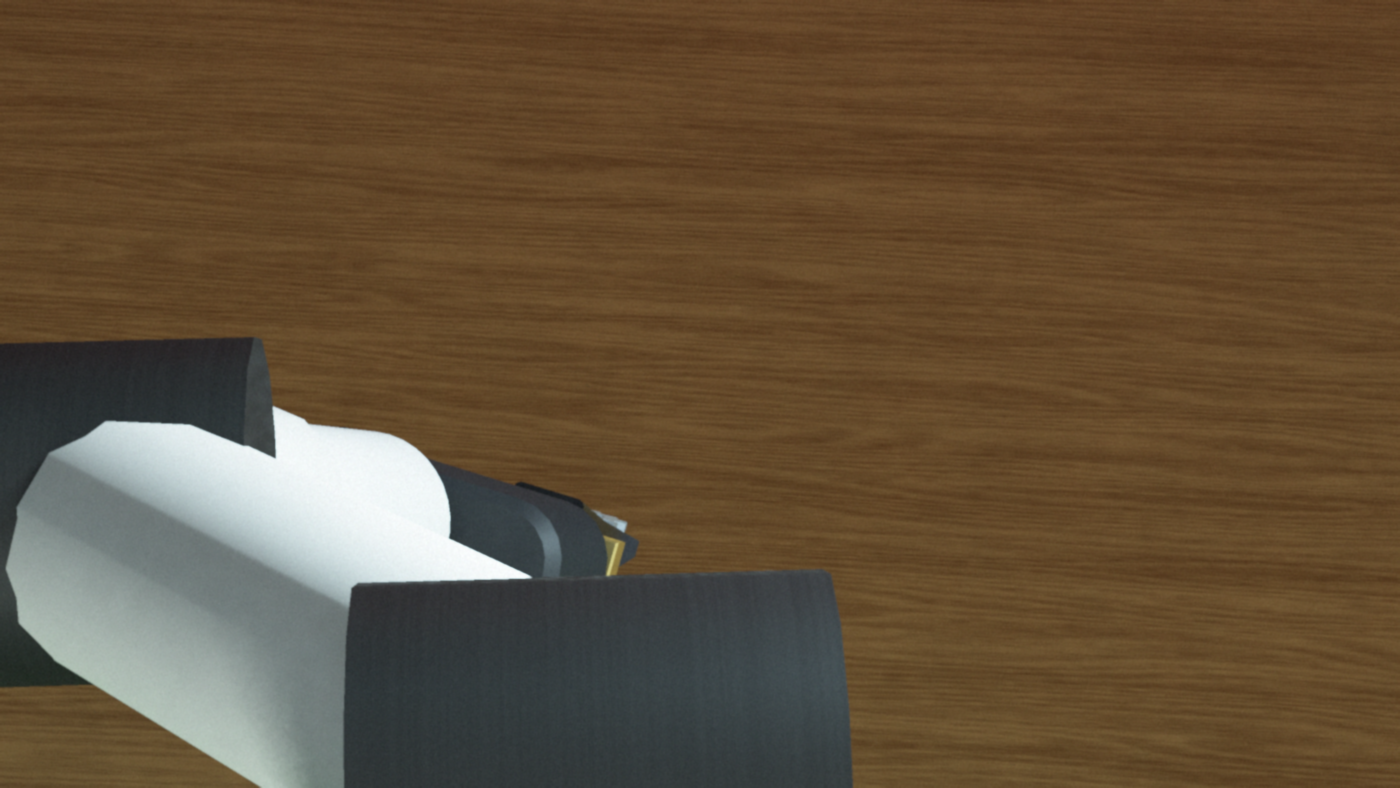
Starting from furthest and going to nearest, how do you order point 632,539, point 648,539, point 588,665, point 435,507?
point 648,539
point 632,539
point 435,507
point 588,665

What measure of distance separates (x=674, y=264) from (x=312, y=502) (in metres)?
1.684

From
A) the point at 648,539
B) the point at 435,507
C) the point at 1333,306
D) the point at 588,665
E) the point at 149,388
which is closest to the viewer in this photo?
the point at 588,665

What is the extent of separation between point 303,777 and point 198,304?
170.6cm

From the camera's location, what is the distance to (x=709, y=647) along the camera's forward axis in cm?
41.3

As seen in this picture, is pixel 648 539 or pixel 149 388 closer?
pixel 149 388

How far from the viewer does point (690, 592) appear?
1.393 ft

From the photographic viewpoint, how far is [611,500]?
6.628 ft

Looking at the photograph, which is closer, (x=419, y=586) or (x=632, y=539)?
(x=419, y=586)

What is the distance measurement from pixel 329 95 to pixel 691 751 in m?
1.904

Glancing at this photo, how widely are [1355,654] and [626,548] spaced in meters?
1.251

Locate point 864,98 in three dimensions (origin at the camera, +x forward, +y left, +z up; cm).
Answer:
(227.7, -12.8, 22.9)

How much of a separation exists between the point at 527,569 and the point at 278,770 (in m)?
0.210

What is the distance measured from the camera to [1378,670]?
6.375ft

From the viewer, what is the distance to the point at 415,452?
67.0cm

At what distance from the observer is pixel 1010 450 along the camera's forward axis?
205.6 cm

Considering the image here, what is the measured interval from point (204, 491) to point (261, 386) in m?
0.065

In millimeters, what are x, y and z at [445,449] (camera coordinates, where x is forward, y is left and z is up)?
(2046, 178, -39)

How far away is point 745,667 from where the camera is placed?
41.1 cm

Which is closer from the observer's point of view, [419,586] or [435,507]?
[419,586]

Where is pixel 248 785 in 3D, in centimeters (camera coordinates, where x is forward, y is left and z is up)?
(186.8, 28.8, -24.9)

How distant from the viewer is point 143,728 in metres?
1.894

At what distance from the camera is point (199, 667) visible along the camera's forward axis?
0.470 metres
